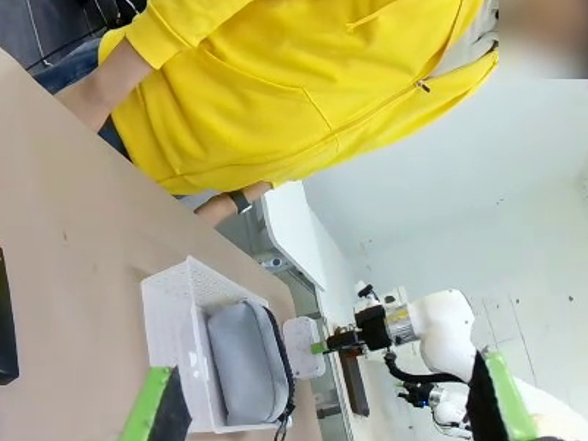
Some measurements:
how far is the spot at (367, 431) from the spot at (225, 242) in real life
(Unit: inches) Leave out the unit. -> 55.3
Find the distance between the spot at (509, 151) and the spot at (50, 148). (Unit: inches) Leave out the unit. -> 122.1
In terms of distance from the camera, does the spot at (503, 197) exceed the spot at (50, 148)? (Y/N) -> Y
